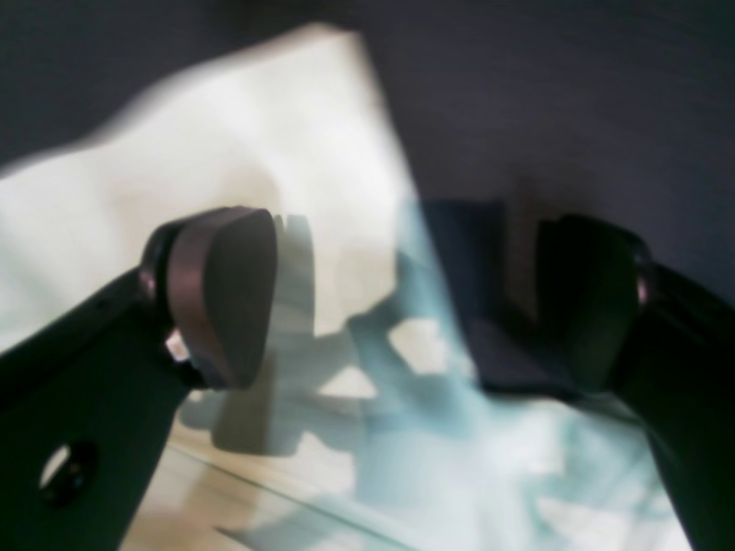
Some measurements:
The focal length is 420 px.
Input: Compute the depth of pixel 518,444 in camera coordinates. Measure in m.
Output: 0.142 meters.
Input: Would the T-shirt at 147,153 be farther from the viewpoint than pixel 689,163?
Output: Yes.
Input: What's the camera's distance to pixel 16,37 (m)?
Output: 0.151 meters.
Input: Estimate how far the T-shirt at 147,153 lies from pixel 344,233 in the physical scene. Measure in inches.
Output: 2.8 inches.
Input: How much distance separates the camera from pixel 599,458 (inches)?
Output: 5.4 inches.
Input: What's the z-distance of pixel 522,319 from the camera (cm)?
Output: 13.3 centimeters.
